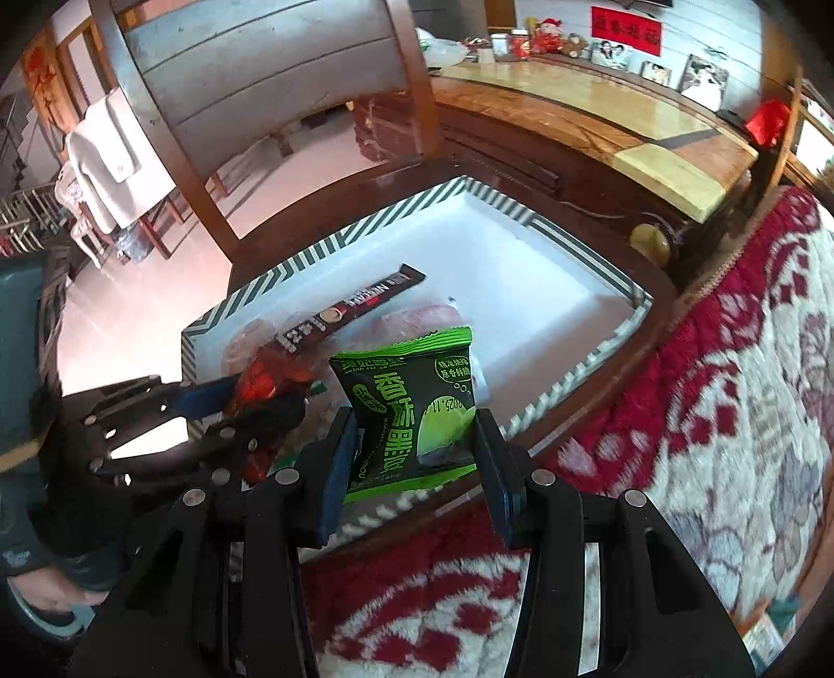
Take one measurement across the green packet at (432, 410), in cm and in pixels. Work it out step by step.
True size ≈ 4.3 cm
Edges: (356, 419), (475, 406)
Apparent size = √((475 - 356)² + (419 - 406)²) = 120 px
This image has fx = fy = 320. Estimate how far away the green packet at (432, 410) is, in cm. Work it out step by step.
Distance from the camera = focal length × true size / apparent size = 320 × 4.3 / 120 = 11.5 cm
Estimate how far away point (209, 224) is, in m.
0.315
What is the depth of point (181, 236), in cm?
138.1
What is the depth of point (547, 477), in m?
0.076
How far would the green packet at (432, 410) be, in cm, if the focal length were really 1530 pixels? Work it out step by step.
Distance from the camera = focal length × true size / apparent size = 1530 × 4.3 / 120 = 54.8 cm
